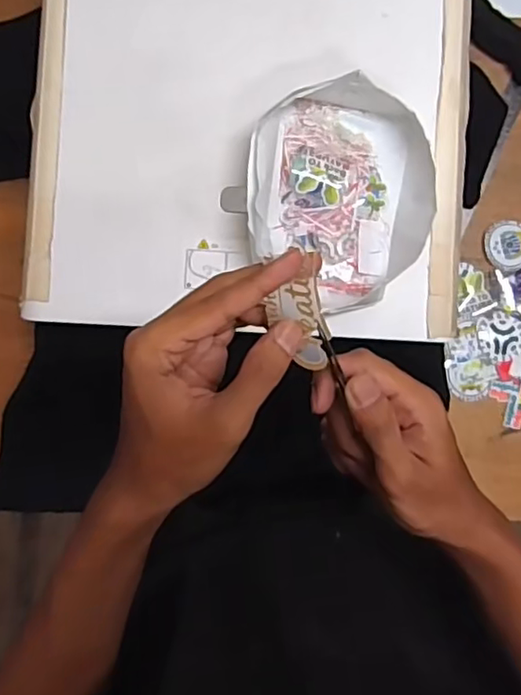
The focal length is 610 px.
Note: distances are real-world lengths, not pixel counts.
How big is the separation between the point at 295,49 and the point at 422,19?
12.2cm

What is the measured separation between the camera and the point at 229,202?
555 mm

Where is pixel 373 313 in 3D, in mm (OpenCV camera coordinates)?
(104, -32, 561)

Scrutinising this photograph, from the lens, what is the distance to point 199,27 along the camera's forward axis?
54.5 centimetres

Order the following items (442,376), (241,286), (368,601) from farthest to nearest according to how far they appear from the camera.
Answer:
(442,376) > (368,601) > (241,286)

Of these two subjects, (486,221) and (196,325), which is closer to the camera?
(196,325)

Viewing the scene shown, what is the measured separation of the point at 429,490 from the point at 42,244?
39.7 centimetres

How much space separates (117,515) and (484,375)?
0.530 meters

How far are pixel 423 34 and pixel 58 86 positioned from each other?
34.4 cm

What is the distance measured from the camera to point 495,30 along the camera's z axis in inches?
28.10

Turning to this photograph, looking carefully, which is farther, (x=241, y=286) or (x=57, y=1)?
(x=57, y=1)

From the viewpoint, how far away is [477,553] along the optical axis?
0.372m

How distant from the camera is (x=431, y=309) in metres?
0.564

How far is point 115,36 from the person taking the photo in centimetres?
54.2

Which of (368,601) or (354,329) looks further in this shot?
(354,329)

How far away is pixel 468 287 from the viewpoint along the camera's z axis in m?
0.733

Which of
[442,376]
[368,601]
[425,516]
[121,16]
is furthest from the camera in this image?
[442,376]

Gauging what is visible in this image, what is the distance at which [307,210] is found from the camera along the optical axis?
1.788ft

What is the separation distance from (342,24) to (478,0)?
265 mm

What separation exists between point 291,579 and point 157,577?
11.0 centimetres

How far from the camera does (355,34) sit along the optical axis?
552mm

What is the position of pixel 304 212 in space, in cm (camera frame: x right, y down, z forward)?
(4.0, -12.2, 54.5)

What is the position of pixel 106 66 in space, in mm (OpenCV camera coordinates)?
(-142, -259, 543)
